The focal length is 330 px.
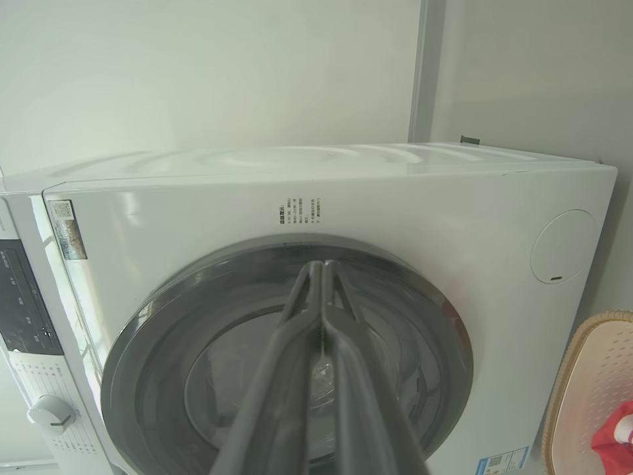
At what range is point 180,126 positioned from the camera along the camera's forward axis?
91.0cm

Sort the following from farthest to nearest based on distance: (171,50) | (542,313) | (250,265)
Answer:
(171,50) → (542,313) → (250,265)

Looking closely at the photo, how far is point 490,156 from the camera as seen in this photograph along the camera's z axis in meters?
0.528

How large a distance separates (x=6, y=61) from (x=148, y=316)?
861 millimetres

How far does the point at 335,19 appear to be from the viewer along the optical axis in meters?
0.866

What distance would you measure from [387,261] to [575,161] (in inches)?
14.28

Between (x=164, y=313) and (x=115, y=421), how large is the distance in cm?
17.1

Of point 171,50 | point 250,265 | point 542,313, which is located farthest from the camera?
point 171,50

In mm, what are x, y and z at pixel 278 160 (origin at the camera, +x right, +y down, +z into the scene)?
(-59, -121, 525)

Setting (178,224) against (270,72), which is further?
(270,72)

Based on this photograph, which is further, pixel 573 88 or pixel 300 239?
pixel 573 88

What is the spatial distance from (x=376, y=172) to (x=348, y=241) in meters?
0.095

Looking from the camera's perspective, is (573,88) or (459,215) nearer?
(459,215)

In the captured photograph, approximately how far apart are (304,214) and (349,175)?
0.071 m

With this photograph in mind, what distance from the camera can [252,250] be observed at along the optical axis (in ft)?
1.173

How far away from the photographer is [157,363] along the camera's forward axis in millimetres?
404

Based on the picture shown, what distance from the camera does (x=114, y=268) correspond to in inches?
14.97

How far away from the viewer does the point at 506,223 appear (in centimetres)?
41.6

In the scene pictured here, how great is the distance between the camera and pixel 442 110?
972 mm

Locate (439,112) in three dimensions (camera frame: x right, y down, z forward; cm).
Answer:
(37.9, -38.5, 100.2)

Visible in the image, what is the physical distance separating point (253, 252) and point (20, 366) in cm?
39.9

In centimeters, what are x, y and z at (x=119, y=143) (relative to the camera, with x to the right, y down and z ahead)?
(-52.3, -24.9, 90.2)

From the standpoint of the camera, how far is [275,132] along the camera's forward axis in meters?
0.946
